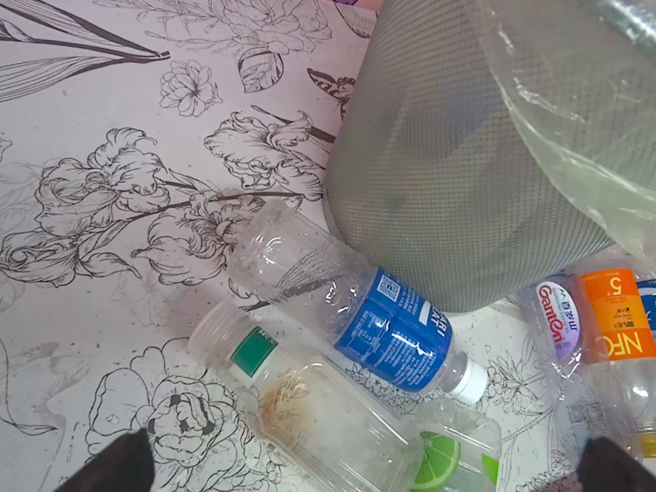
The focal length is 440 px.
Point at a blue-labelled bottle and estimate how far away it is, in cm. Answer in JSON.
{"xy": [290, 262], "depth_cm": 34.9}
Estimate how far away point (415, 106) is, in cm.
25.2
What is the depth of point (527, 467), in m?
0.359
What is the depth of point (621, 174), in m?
0.191
